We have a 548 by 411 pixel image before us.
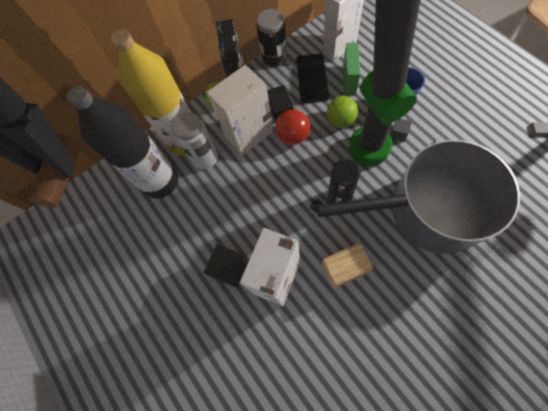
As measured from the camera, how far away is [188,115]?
0.693 meters

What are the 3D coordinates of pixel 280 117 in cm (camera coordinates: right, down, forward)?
(1.7, -19.4, 76.2)

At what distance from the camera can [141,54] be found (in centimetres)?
58.1

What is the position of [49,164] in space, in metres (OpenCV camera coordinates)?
(-0.246, -0.045, 0.383)

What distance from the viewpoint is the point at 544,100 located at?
0.794 m

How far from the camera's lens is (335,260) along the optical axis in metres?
0.653

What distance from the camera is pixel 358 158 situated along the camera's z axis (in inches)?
29.77

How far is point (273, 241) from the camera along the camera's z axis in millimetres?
546

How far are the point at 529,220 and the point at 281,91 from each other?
602mm

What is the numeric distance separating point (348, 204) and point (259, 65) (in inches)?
19.65

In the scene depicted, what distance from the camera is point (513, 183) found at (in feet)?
2.028

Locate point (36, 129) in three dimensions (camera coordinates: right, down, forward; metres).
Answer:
(-0.223, -0.072, 0.328)

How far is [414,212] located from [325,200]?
0.201 m

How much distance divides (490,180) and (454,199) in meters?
0.078

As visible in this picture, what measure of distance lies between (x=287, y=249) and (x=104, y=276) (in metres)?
0.437

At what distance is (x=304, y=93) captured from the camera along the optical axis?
0.849m

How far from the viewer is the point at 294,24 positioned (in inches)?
50.08

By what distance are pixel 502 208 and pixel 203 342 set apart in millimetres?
631
